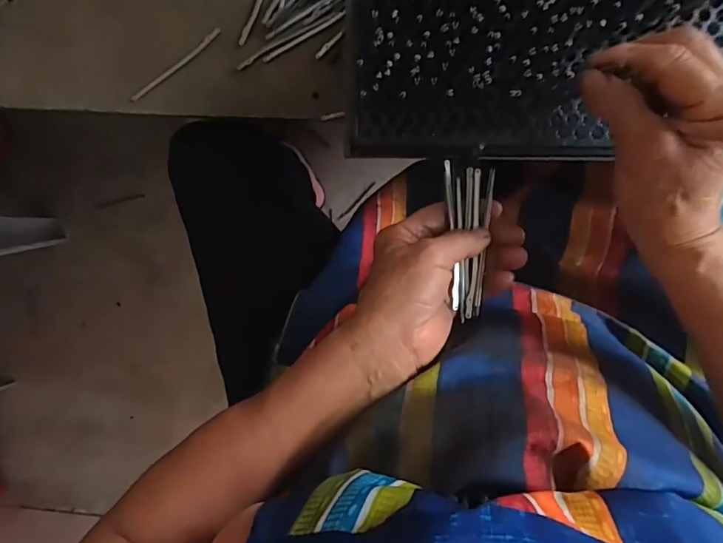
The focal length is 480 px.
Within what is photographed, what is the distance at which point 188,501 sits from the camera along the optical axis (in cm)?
29.0

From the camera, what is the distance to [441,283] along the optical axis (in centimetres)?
30.7

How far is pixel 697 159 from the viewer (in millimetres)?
248

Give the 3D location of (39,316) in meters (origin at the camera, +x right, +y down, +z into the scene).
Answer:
(-0.671, 0.093, 1.004)

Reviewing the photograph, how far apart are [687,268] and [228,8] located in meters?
0.426

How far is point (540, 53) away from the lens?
0.314m

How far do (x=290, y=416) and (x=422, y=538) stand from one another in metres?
0.143

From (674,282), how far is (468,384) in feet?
0.438

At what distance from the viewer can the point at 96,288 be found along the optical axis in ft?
3.374

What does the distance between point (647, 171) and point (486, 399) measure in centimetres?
15.3

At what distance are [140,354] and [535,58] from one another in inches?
39.56

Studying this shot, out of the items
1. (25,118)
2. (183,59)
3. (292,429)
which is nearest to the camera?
(292,429)

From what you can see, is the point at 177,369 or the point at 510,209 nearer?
the point at 510,209

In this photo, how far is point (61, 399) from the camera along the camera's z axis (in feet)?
3.354

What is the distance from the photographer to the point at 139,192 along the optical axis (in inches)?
40.33

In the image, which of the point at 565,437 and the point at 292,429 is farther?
the point at 292,429

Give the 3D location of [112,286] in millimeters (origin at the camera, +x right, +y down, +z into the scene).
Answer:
(-535, 33, 1037)

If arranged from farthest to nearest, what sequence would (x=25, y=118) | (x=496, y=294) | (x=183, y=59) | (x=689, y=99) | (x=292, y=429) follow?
(x=25, y=118)
(x=183, y=59)
(x=496, y=294)
(x=292, y=429)
(x=689, y=99)

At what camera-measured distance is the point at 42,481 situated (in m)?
1.027

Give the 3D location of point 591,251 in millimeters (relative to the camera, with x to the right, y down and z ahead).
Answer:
(220, -19, 461)

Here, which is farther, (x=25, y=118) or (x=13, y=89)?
(x=25, y=118)

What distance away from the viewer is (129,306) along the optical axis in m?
1.043
